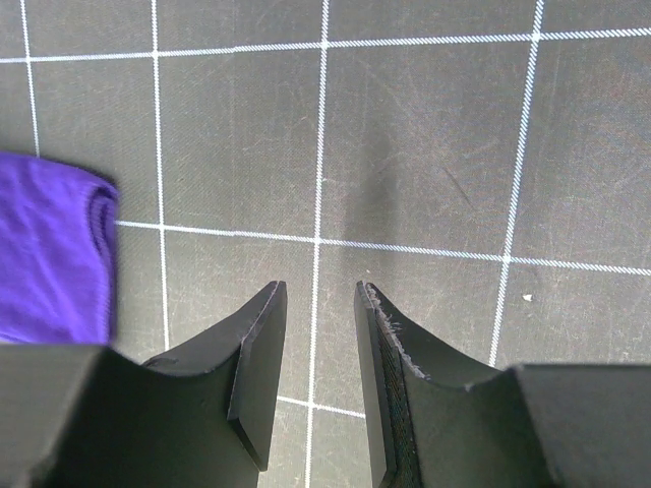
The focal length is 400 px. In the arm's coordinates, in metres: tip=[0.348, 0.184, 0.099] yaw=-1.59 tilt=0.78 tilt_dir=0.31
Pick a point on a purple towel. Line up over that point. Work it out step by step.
Purple towel: pixel (57, 208)
Spot straight below the gripper: (366, 255)
Offset right in the picture ≈ -0.215 m
Offset up in the picture ≈ 0.022 m
Picture right, in the arm's axes = (cos(yaw), sin(yaw)) = (cos(-1.59), sin(-1.59)) = (-0.019, -1.000)
Picture up, in the arm's axes = (-sin(yaw), cos(yaw)) = (1.000, -0.019)
Move = offset right · picture right + offset up · picture up = -0.215 · (-0.019, -1.000) + 0.022 · (1.000, -0.019) = (0.026, 0.215) m
Goal = tip + move = (0.348, 0.184) + (0.026, 0.215) = (0.374, 0.399) m
Distance to move = √(0.026² + 0.215²) = 0.217 m
Lined up before moving (within 0.02 m)? 0.217 ≥ 0.02, so no
